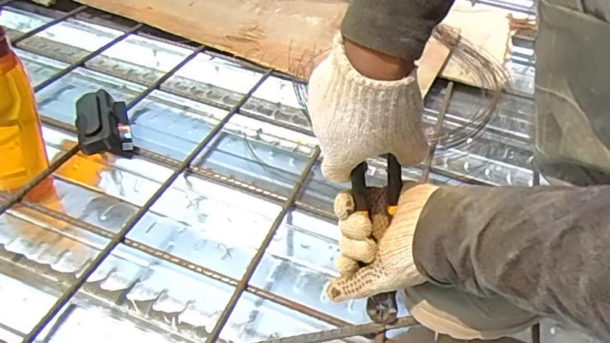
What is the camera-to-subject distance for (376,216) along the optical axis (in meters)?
0.456

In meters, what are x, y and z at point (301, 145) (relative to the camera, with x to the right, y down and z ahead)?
(-0.006, -0.045, 0.812)

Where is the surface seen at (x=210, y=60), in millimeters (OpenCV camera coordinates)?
(-186, -219, 922)

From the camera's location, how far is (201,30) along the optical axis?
938mm

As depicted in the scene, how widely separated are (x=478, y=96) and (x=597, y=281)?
2.092ft

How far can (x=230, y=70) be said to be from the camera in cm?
93.2

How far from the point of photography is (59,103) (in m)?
0.767

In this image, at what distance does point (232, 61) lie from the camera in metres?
0.915

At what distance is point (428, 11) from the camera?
321 millimetres

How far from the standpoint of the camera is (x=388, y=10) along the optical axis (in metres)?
0.322

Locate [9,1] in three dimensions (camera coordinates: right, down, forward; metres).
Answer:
(-0.658, -0.379, 1.046)

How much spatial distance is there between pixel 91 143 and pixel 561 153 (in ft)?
1.828

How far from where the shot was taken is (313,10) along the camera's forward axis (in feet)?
3.285

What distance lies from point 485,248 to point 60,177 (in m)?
0.602

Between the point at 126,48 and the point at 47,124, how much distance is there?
12.89 inches

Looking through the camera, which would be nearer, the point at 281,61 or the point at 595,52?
the point at 595,52

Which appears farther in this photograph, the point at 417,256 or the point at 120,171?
the point at 120,171

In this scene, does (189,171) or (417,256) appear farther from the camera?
(189,171)

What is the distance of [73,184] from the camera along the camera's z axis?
0.692 m

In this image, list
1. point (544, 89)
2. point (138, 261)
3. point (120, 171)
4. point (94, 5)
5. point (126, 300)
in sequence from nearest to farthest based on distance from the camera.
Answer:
point (544, 89), point (126, 300), point (138, 261), point (120, 171), point (94, 5)

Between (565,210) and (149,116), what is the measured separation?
2.015ft

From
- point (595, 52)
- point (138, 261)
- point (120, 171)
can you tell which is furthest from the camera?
point (120, 171)

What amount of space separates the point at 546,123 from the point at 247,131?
0.534m
